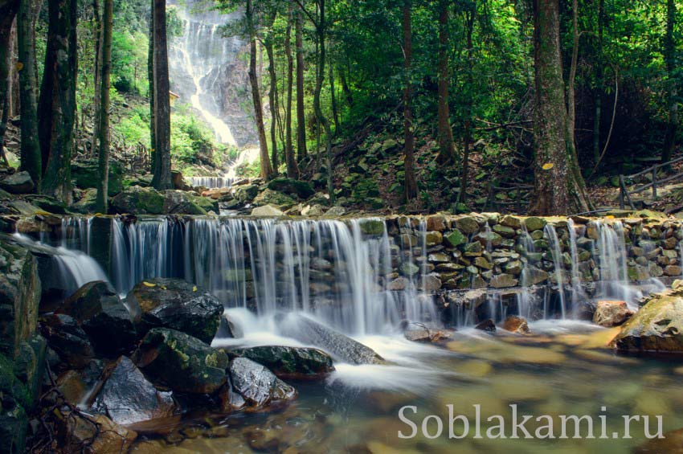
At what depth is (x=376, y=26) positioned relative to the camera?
13.5 m

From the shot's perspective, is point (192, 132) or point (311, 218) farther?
point (192, 132)

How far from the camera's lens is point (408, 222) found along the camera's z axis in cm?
774

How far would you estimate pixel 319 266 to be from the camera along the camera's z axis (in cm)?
736

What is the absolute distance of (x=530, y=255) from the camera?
8.07m

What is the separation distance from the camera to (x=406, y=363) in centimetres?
579

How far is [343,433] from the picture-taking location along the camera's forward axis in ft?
12.9

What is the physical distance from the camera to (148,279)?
538 centimetres

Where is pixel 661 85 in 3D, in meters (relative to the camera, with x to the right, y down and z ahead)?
(8.81, -3.89, 12.62)

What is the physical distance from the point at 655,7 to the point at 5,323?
16710 mm

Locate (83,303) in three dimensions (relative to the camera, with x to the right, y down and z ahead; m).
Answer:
(-2.68, 0.79, 4.75)

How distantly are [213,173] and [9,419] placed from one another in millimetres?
29548

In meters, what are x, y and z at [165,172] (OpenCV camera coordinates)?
(-4.82, -1.50, 12.59)

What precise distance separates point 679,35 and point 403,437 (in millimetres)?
14288

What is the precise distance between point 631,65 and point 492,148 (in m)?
4.29

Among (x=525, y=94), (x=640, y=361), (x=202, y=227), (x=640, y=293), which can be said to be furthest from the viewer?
(x=525, y=94)

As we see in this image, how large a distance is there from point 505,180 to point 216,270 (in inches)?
375

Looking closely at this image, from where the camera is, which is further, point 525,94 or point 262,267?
point 525,94

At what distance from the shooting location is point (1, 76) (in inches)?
310

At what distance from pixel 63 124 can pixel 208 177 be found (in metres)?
16.8

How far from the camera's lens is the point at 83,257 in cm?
607

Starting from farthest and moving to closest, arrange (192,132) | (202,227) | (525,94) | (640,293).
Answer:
(192,132), (525,94), (640,293), (202,227)

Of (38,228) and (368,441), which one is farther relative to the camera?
(38,228)
